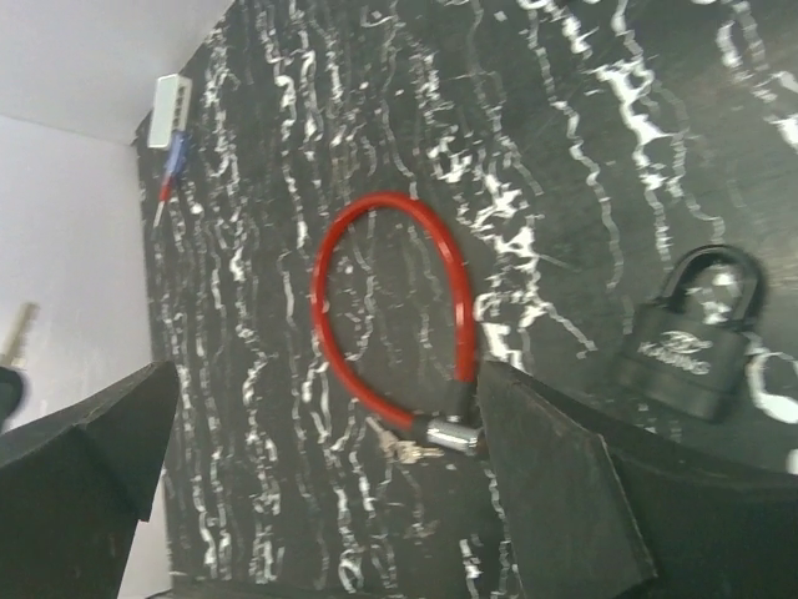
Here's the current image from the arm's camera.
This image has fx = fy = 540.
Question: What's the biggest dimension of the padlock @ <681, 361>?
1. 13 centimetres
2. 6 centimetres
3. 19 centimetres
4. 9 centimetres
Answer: 4

